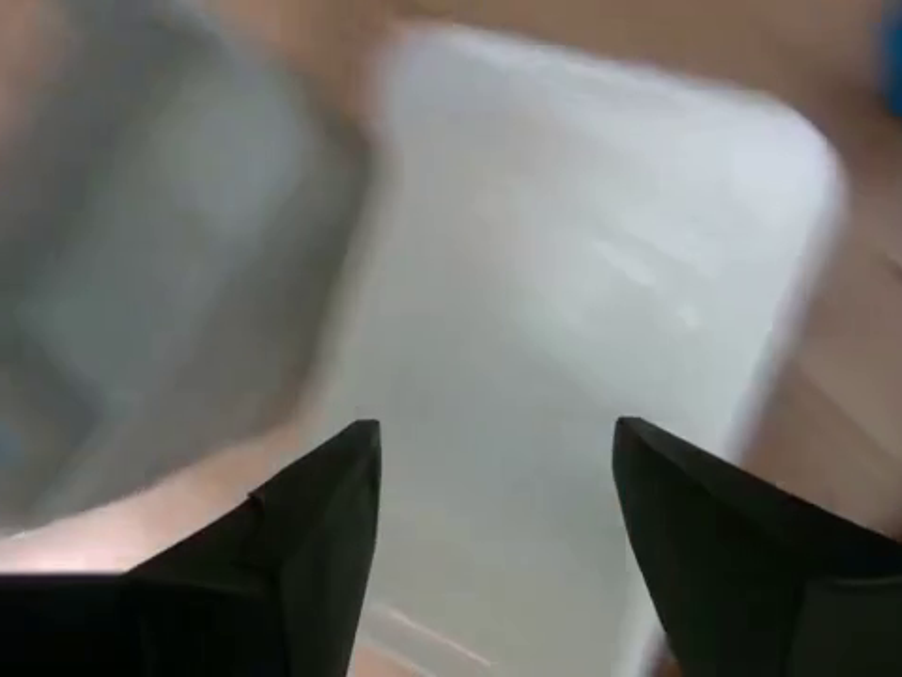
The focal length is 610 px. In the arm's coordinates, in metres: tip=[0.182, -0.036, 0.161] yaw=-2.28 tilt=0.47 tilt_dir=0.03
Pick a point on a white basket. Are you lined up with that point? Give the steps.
White basket: pixel (598, 283)
Where the gripper would land: (600, 384)
Error right in the image ≈ -0.001 m
Error up in the image ≈ 0.047 m
Image right, in the arm's axes = (cos(yaw), sin(yaw)) = (cos(-2.28), sin(-2.28)) = (-0.651, -0.759)
Image up, in the arm's axes = (-sin(yaw), cos(yaw)) = (0.759, -0.651)
Move = error right × image right + error up × image up = -0.001 × (-0.651, -0.759) + 0.047 × (0.759, -0.651) = (0.036, -0.030) m
Goal = tip + move = (0.182, -0.036) + (0.036, -0.030) = (0.218, -0.066) m
Length of the move = √(0.036² + (-0.030)²) = 0.047 m
Lined up (within 0.02 m)? 0.047 ≥ 0.02, so no
